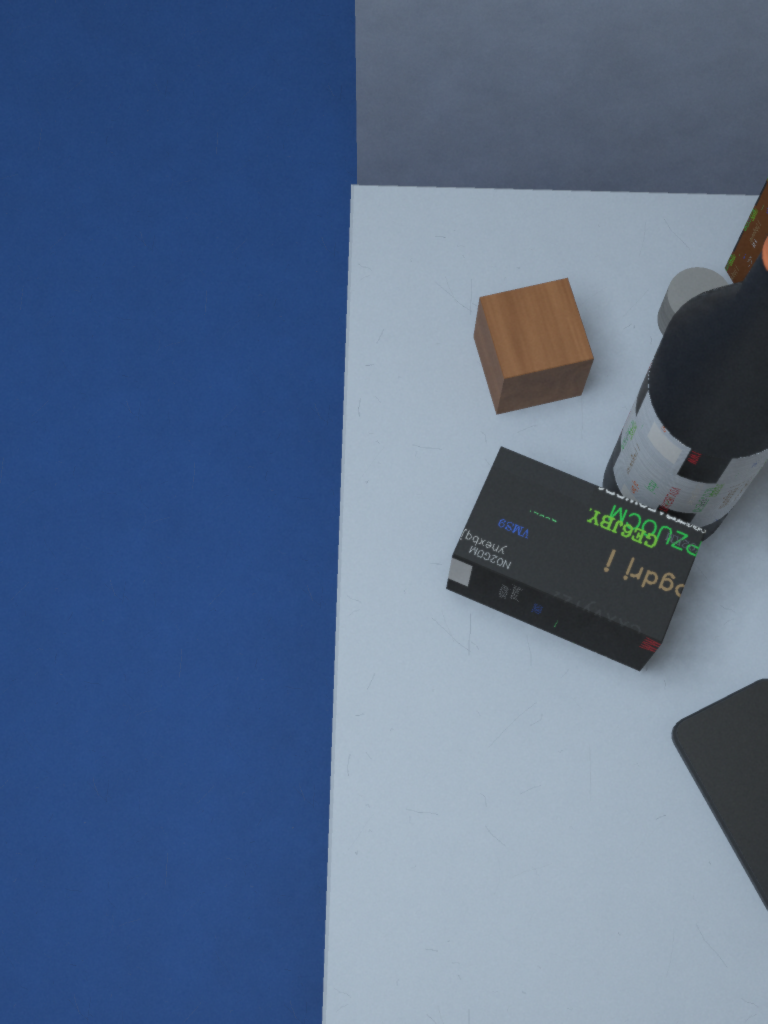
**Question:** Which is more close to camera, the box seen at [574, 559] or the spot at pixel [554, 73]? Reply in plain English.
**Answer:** Going with the box seen at [574, 559].

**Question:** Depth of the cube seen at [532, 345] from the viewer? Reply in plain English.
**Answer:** 0.84 m.

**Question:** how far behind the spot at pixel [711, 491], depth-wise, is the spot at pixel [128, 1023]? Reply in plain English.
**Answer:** Looks like 0.74 m.

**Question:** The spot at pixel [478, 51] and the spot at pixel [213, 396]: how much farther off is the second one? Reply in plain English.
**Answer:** Looks like 0.36 m.

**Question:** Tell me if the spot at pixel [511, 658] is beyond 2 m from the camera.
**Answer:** no

